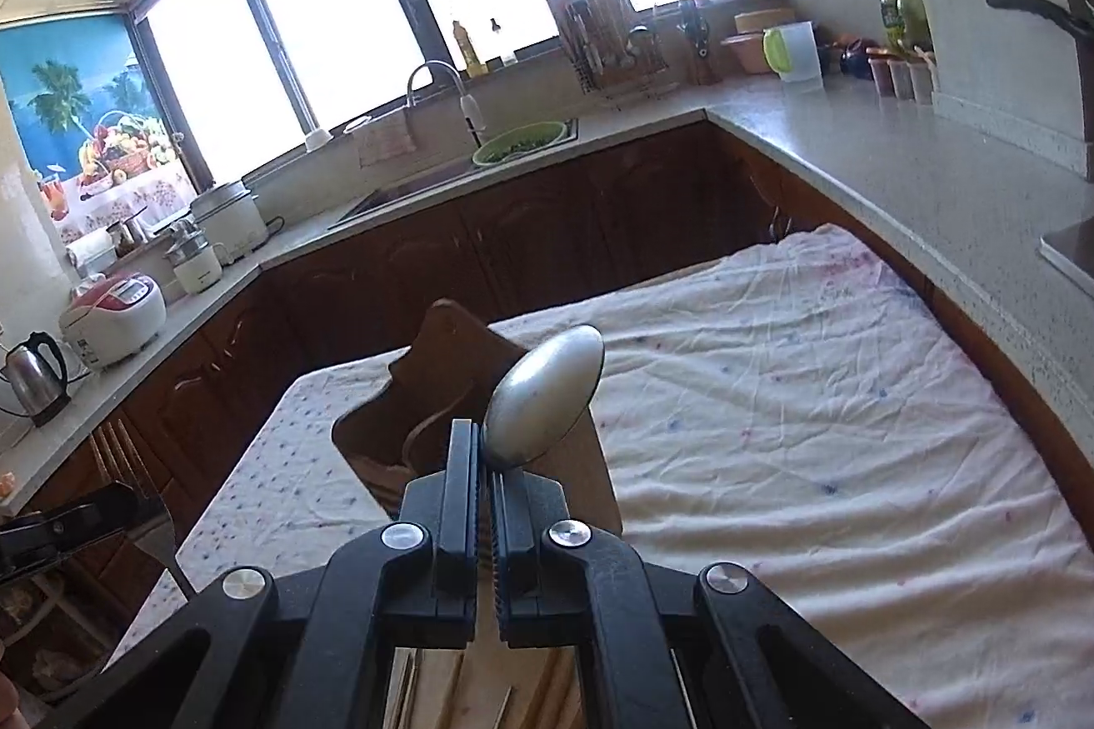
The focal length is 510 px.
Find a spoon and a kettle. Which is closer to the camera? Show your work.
Spoon: at (546, 392), depth ≈ 10.8 cm
Kettle: at (41, 392), depth ≈ 99.3 cm
Compare the depths: 10.8 < 99.3
Closer to the camera: spoon
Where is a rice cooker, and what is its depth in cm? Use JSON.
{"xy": [115, 317], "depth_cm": 108.7}
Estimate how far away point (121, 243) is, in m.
1.588
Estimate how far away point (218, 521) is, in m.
0.473
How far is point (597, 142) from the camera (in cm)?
120.7
